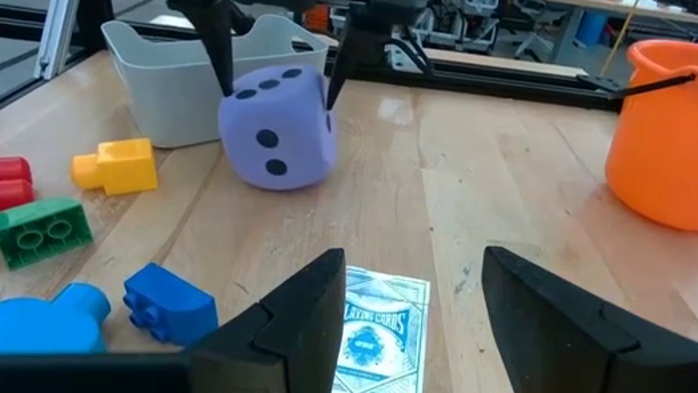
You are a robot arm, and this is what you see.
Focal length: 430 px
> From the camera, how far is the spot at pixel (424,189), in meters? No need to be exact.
0.39
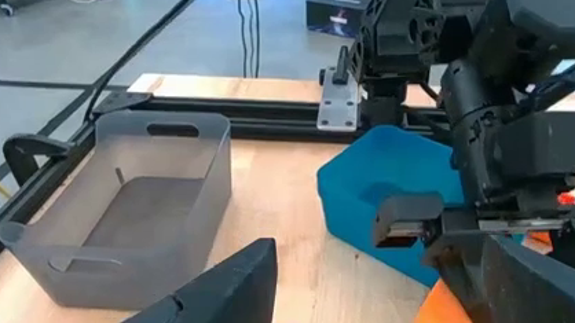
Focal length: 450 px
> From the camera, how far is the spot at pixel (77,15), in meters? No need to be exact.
3.75
